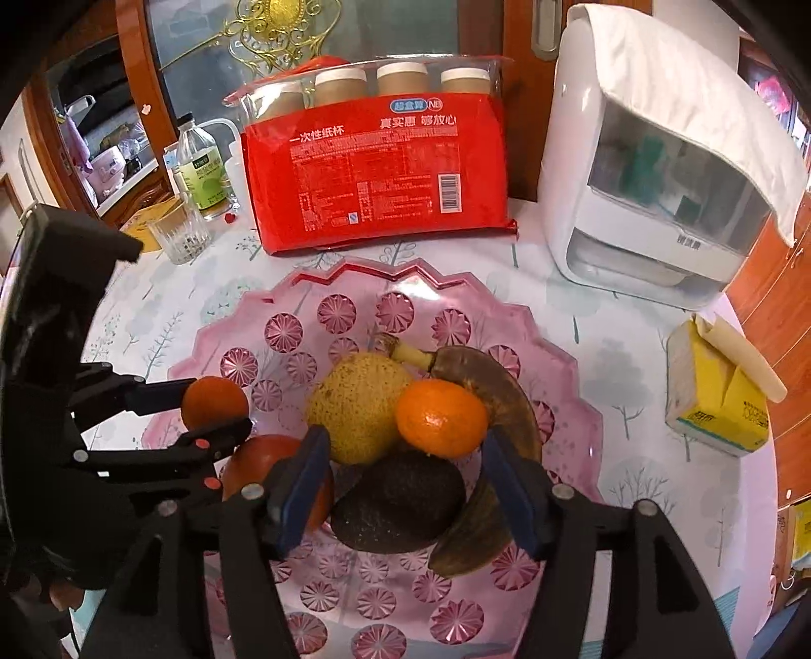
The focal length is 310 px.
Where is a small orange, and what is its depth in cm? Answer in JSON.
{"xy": [437, 415], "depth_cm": 13.8}
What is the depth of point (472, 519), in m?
0.13
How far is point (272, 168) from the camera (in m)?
0.26
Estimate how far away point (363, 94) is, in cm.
23.2
